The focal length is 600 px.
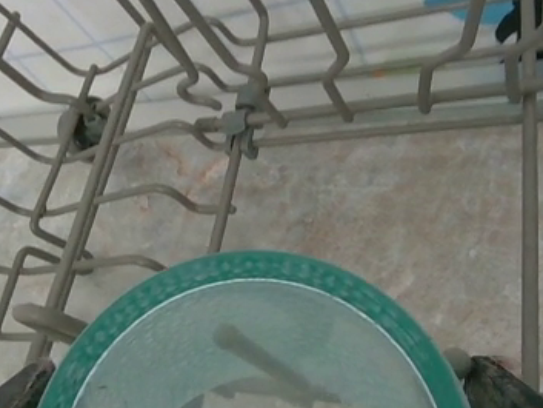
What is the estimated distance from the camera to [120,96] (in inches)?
8.83

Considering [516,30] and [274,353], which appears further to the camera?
[516,30]

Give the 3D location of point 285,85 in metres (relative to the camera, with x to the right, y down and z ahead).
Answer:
(0.006, -0.052, 0.262)

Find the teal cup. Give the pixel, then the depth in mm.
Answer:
[251,396], 81 mm

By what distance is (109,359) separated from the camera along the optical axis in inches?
3.13

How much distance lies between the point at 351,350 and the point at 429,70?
132 millimetres

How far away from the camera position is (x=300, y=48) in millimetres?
282

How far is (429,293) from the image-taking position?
222 mm

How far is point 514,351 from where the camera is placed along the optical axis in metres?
0.201

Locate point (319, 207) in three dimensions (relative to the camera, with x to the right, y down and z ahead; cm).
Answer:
(2.0, 0.1, 26.1)

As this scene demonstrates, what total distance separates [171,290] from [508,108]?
19.9cm

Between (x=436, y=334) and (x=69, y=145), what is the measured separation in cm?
19.9

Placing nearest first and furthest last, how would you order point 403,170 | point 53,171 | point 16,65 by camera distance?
1. point 403,170
2. point 53,171
3. point 16,65

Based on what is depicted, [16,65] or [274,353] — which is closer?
[274,353]

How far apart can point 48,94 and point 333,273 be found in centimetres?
25.6

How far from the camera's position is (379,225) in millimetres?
244

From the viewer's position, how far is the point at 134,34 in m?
0.321

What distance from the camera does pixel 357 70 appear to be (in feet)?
0.892
